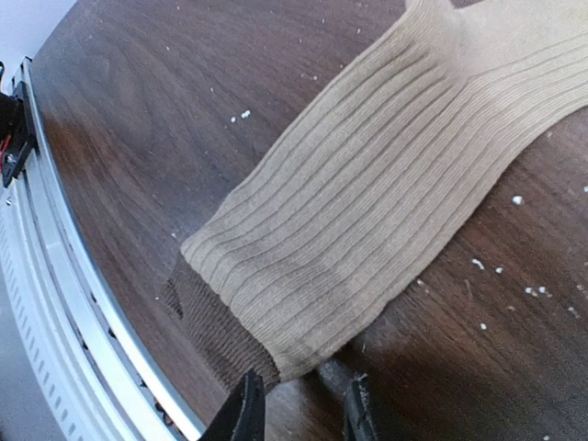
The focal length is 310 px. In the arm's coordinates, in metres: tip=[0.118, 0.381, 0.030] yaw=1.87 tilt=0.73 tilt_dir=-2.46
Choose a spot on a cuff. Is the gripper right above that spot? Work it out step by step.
Cuff: pixel (224, 333)
Where the gripper would land: (321, 371)
Offset right in the image ≈ -0.039 m
Offset up in the image ≈ 0.015 m
Image right, in the arm's axes = (cos(yaw), sin(yaw)) = (cos(1.87), sin(1.87)) = (-0.295, 0.956)
Image up, in the arm's axes = (-sin(yaw), cos(yaw)) = (-0.956, -0.295)
Move = offset right * image right + offset up * image up = -0.039 * (-0.295, 0.956) + 0.015 * (-0.956, -0.295) = (-0.003, -0.042) m
Target = tip + move = (0.118, 0.381) + (-0.003, -0.042) = (0.115, 0.339) m
Length of the move = sqrt((-0.003)^2 + (-0.042)^2) = 0.042 m
Lined up (within 0.02 m)? 0.042 >= 0.02, so no
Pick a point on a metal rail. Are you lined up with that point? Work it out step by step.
Metal rail: pixel (55, 277)
Where the gripper would land: (321, 371)
Offset right in the image ≈ -0.195 m
Offset up in the image ≈ 0.037 m
Image right, in the arm's axes = (cos(yaw), sin(yaw)) = (cos(1.87), sin(1.87)) = (-0.295, 0.956)
Image up, in the arm's axes = (-sin(yaw), cos(yaw)) = (-0.956, -0.295)
Move = offset right * image right + offset up * image up = -0.195 * (-0.295, 0.956) + 0.037 * (-0.956, -0.295) = (0.022, -0.197) m
Target = tip + move = (0.118, 0.381) + (0.022, -0.197) = (0.140, 0.184) m
Length of the move = sqrt(0.022^2 + (-0.197)^2) = 0.198 m
Lined up (within 0.02 m)? 0.198 >= 0.02, so no
